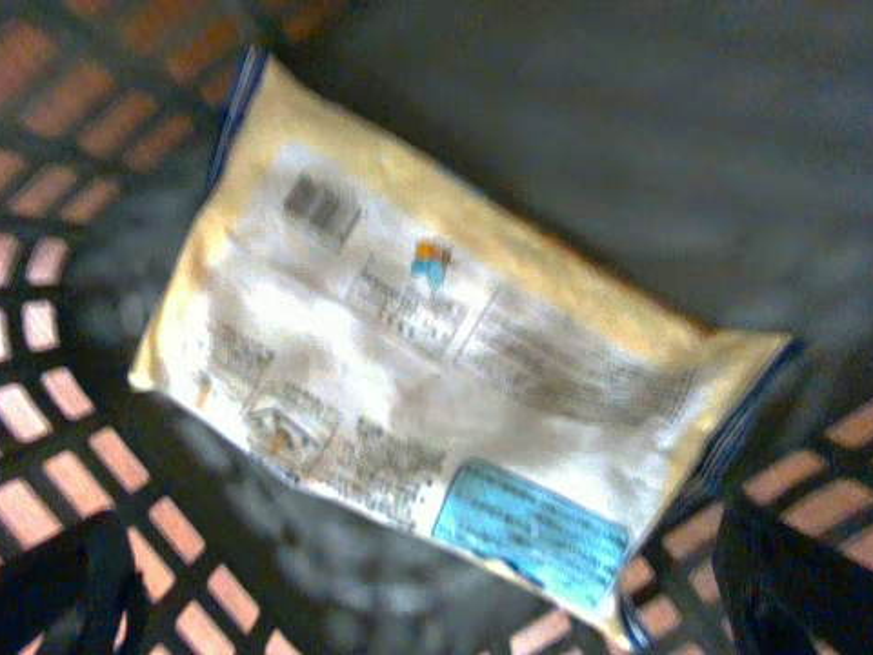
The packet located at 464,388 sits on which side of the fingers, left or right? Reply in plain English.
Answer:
Compared with the jaws, the packet located at 464,388 is off to the right.
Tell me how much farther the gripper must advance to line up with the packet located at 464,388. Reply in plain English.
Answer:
Only counting the approach direction, the packet located at 464,388 is forward of the fingertip plane by 11.1 cm.
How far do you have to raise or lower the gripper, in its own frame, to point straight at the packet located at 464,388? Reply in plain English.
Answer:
In the gripper frame, the vertical correction needed to align with the packet located at 464,388 is 4.1 cm down.
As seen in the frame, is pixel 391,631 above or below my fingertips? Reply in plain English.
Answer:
Pixel 391,631 appears below the fingertips in the frame.
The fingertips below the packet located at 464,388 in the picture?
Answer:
Yes.
